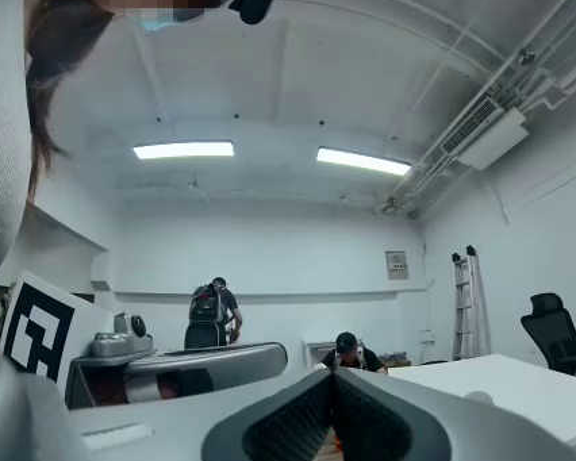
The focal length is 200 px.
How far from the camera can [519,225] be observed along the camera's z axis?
1407 mm

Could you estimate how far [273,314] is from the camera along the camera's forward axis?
2766mm

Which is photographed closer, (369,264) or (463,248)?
(463,248)

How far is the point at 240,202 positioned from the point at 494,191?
3.676m

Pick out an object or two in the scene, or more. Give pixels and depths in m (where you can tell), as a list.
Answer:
- office chair (568, 329)
- table (557, 403)
- ladder (461, 308): 1.957 m

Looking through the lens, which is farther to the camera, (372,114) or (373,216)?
(373,216)

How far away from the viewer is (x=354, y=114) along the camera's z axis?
2.218 m

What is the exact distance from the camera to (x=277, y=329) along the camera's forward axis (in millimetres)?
2678

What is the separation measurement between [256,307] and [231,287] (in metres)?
0.453

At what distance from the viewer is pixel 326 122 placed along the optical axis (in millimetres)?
2366

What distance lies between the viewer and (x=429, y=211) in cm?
310.5

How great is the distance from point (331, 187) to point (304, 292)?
5.788 ft

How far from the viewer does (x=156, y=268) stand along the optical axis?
297.9 cm

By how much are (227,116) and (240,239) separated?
65.83 inches

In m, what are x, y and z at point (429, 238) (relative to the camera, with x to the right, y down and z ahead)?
(2.410, 0.060, 3.020)

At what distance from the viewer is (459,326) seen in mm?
1905

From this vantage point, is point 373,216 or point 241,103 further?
point 373,216

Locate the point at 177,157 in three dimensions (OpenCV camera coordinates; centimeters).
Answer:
(-156.3, -105.0, 286.4)
